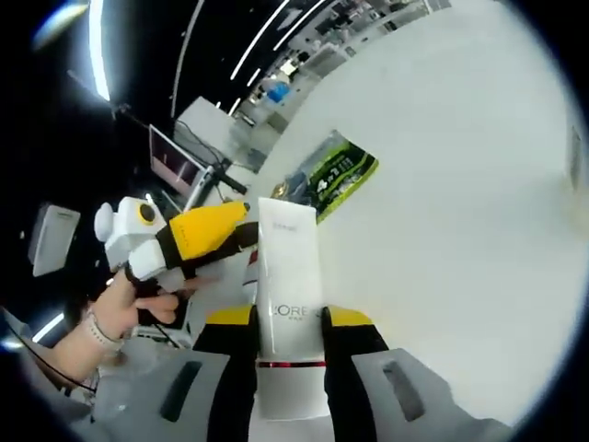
Which is the closer of the two, the spot at pixel (294,308) or the green sachet at (339,174)? Answer: the spot at pixel (294,308)
camera to the spot at pixel (246,309) distance pls Answer: ~3.8 inches
I want the one farther from the camera, the spot at pixel (148,228) or the spot at pixel (191,203). Answer: the spot at pixel (191,203)
